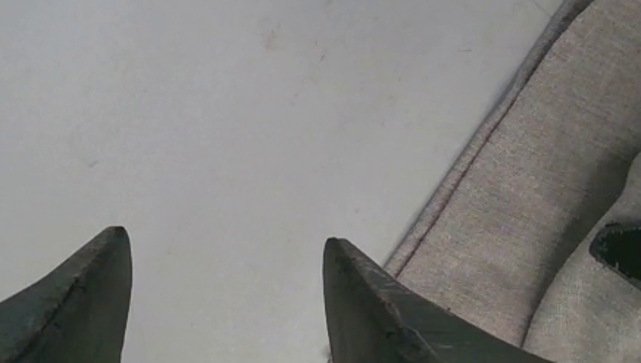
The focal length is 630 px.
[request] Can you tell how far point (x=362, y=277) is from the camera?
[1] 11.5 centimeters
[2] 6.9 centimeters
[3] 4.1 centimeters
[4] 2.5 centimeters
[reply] [1] 11.5 centimeters
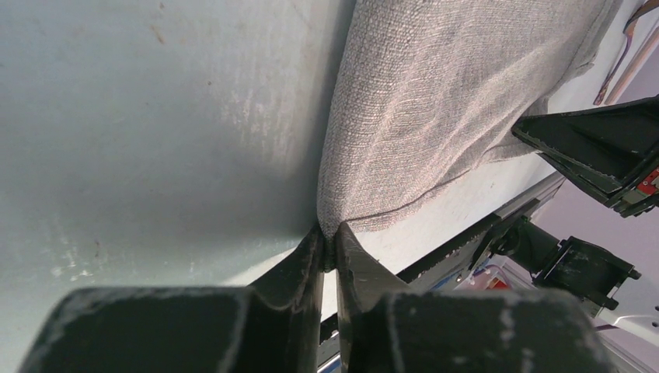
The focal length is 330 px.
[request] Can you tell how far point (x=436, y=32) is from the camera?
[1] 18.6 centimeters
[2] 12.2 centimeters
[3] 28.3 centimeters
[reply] [2] 12.2 centimeters
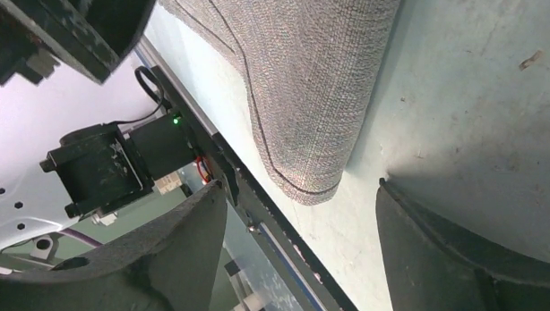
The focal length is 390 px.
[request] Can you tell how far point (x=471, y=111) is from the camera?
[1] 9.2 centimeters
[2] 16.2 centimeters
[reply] [1] 9.2 centimeters
